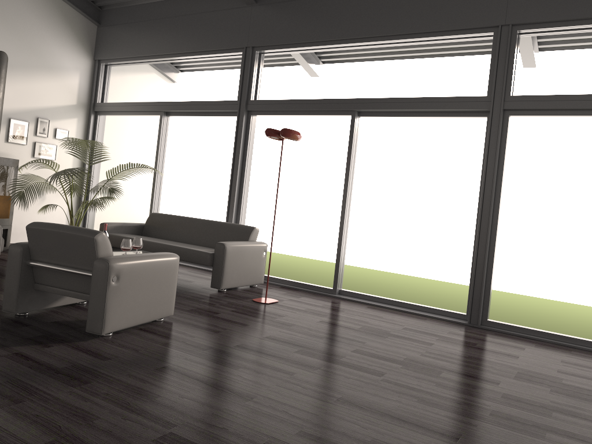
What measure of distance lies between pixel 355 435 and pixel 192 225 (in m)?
4.62

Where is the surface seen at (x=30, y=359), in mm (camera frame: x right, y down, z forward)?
(-1508, 895, 2908)

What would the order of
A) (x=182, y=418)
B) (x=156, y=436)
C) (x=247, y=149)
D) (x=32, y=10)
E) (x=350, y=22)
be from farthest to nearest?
(x=32, y=10)
(x=247, y=149)
(x=350, y=22)
(x=182, y=418)
(x=156, y=436)

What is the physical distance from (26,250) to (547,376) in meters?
3.88

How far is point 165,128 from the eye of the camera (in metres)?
7.84

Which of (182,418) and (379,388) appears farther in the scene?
(379,388)

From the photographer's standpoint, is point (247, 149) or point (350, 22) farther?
point (247, 149)

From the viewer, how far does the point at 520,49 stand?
643cm

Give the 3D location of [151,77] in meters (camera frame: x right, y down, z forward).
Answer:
(-2.73, -2.34, 9.64)

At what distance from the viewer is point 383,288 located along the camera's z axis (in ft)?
23.5

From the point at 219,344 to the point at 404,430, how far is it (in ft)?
5.08

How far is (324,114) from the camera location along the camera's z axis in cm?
631

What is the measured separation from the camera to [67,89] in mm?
8216

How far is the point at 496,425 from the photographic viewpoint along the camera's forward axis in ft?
8.82

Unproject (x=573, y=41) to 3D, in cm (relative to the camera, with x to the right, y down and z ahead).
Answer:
(351, -203, 647)

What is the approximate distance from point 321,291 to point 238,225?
1306mm

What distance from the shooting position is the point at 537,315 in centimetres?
624

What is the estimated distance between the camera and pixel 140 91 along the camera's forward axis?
9.46 meters

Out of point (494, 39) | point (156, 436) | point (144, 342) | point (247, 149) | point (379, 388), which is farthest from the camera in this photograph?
point (247, 149)

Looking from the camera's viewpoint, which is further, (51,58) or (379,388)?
(51,58)

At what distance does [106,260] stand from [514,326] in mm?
3881

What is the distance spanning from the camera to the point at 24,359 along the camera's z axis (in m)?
2.91

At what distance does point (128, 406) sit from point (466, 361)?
2.53 m
